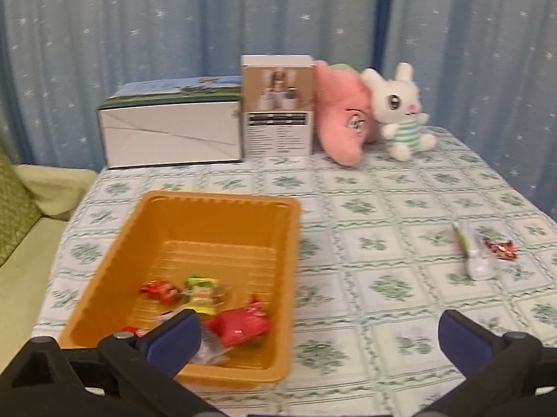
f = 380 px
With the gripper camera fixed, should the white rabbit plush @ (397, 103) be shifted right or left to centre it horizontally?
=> left
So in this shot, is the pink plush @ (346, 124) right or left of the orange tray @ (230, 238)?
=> right
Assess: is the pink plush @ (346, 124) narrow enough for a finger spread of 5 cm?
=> no
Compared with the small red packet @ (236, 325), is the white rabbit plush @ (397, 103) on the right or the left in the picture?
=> right
